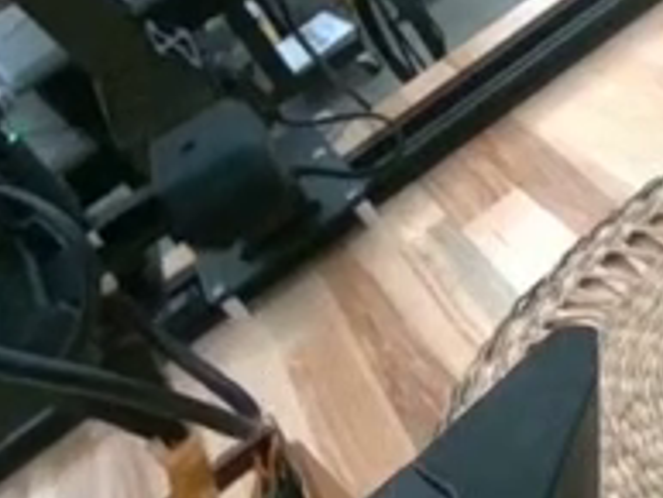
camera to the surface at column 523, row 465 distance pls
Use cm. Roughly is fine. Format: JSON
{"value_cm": 8}
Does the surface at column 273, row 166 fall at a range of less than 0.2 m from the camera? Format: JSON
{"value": false}
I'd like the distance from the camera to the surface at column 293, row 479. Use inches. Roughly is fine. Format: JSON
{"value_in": 19}
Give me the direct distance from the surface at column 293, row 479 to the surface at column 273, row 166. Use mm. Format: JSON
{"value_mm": 143}
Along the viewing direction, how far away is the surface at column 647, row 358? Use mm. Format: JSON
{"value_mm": 483}
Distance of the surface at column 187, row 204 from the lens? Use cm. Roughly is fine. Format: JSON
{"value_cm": 41}
